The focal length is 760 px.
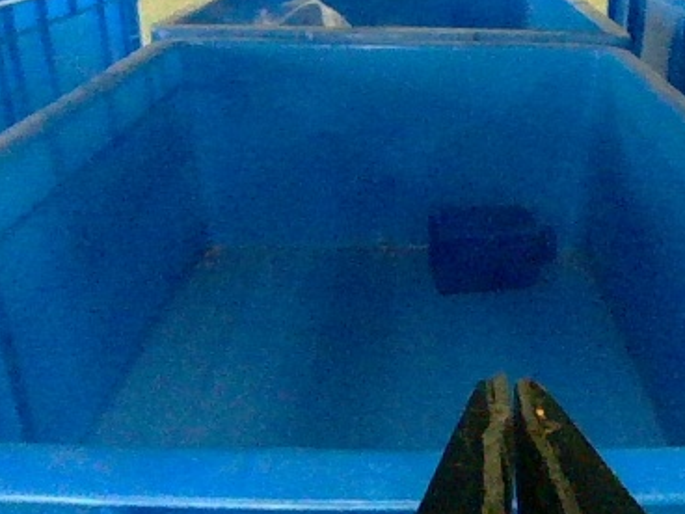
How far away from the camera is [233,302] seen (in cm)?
52.1

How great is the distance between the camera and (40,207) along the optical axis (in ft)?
1.14

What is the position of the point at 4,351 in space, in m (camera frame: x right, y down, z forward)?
(-0.133, 0.037, 0.319)

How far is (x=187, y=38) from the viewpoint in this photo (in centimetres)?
53.2

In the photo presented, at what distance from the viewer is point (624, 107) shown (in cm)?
44.8

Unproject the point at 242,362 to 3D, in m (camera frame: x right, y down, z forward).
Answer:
(-0.058, 0.063, 0.463)

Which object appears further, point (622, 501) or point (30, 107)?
point (30, 107)

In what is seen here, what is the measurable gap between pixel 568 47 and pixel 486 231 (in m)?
0.14

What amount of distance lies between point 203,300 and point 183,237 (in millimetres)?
49

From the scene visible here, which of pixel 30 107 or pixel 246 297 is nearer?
pixel 246 297

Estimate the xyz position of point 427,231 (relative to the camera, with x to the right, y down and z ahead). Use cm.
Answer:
(6.5, -1.9, 56.4)

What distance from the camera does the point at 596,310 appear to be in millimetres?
479

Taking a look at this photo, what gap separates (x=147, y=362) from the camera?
0.46m

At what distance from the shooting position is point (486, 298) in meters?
0.50

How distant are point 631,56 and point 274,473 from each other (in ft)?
1.39

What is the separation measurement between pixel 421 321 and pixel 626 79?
0.20 metres

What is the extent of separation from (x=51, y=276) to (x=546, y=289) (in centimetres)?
30.9

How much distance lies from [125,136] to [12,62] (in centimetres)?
33.0

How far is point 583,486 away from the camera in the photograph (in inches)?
3.01

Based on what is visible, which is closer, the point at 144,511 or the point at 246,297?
the point at 144,511

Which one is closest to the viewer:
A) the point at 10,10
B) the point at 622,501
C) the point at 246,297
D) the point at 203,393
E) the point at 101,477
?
the point at 622,501

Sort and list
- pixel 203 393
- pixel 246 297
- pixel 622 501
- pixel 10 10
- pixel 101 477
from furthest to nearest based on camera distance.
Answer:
pixel 10 10, pixel 246 297, pixel 203 393, pixel 101 477, pixel 622 501

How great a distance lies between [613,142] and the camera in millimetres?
467
